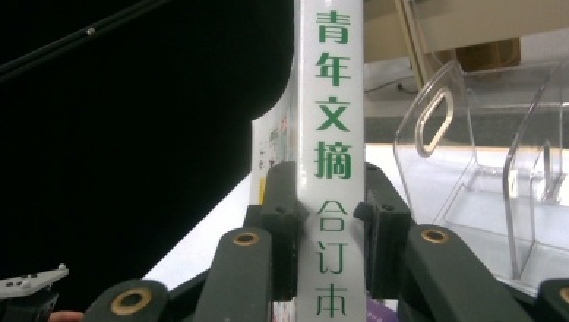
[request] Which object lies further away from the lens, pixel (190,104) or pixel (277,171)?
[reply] pixel (190,104)
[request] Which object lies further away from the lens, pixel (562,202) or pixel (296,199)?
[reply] pixel (562,202)
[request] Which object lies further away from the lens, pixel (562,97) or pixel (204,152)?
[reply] pixel (204,152)
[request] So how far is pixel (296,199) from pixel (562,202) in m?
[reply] about 0.328 meters
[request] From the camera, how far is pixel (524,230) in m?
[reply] about 0.247 meters
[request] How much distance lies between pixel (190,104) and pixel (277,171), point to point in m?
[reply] about 1.352 meters
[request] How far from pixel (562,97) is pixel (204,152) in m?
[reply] about 1.313 meters
